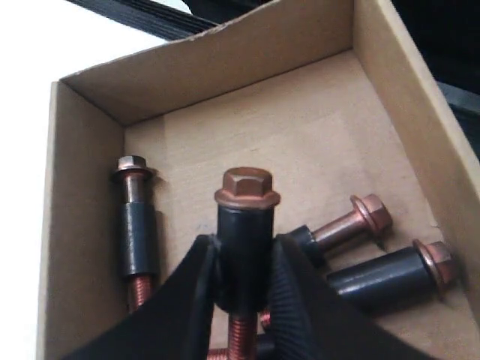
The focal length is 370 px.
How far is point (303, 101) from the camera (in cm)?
18.6
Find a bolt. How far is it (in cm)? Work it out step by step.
Pixel: (369, 217)
Endpoints: (316, 229), (387, 210)
Apparent size = √((387 − 316)² + (229 − 210)²) = 73 px
Actual size ≈ 2.9 cm
Distance from the camera = focal length × actual size / apparent size = 370 × 2.9 / 73 = 14.7 cm
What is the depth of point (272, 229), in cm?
10.9
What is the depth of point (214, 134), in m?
0.19
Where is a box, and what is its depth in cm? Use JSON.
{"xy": [313, 91], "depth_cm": 18.6}
